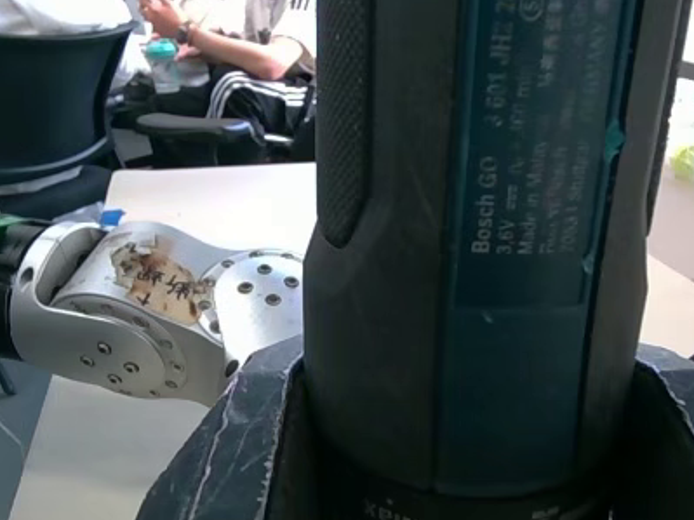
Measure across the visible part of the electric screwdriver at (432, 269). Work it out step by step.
Actual size ≈ 3.3 cm
Opposite edges: (307, 266), (644, 276)
Size in pixels = √((644 - 307)² + (276 - 266)²) = 337 px
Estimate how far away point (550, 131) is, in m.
0.06
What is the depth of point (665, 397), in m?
0.07
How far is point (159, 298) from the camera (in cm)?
24.6
